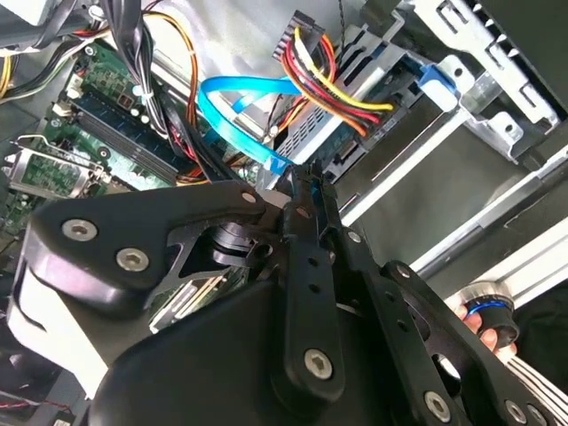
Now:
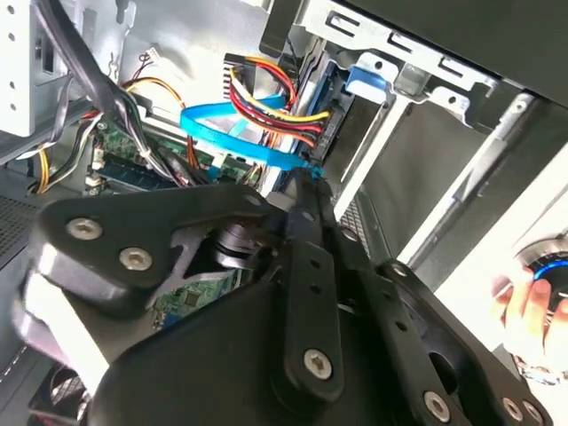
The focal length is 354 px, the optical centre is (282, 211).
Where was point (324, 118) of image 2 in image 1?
[385, 110]
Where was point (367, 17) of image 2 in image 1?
[477, 18]
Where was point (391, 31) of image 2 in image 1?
[492, 41]
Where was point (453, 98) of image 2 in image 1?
[510, 127]
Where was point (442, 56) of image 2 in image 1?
[526, 81]
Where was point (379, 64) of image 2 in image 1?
[459, 71]
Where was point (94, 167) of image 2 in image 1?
[70, 95]
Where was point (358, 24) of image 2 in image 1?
[466, 22]
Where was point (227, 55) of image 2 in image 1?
[297, 12]
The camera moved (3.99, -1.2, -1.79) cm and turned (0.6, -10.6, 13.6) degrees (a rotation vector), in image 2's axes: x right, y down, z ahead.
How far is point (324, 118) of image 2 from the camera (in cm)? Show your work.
Match in image 1: (385, 110)
Lens distortion: small
With the camera's turn undone = (385, 110) rotated by (-0.6, 10.6, -13.6) degrees = (431, 76)
Shift in x = 431 − 324 = 107 px
Pixels from centre = 431 − 282 = 149 px
Depth = (focal length × move right − pixels from centre × move ahead) ÷ shift = (354 × 3.99 − 149 × (-1.79)) ÷ 107 = (1412.46 − (-266.71)) ÷ 107 = 1679.17 ÷ 107 = 15.7 cm
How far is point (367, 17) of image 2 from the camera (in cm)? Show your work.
Match in image 1: (477, 18)
Lens distortion: small
With the camera's turn undone = (477, 18) rotated by (-0.6, 10.6, -13.6) degrees = (511, -53)
Shift in x = 511 − 367 = 144 px
Pixels from centre = 511 − 282 = 229 px
Depth = (focal length × move right − pixels from centre × move ahead) ÷ shift = (354 × 3.99 − 229 × (-1.79)) ÷ 144 = (1412.46 − (-409.91)) ÷ 144 = 1822.37 ÷ 144 = 12.7 cm
